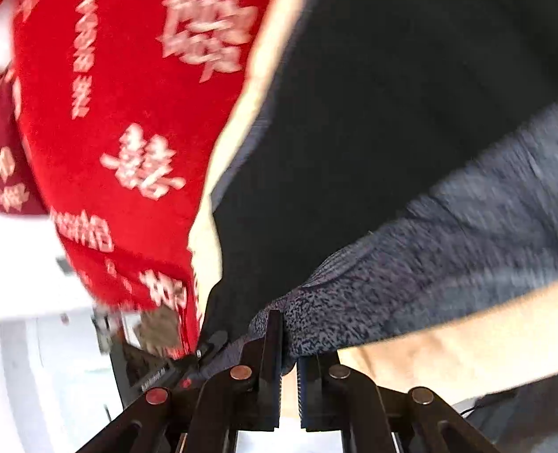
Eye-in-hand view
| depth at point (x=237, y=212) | 40 cm. |
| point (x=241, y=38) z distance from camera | 34 cm. |
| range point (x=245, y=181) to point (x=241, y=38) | 23 cm. |
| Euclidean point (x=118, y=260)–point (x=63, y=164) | 52 cm. |
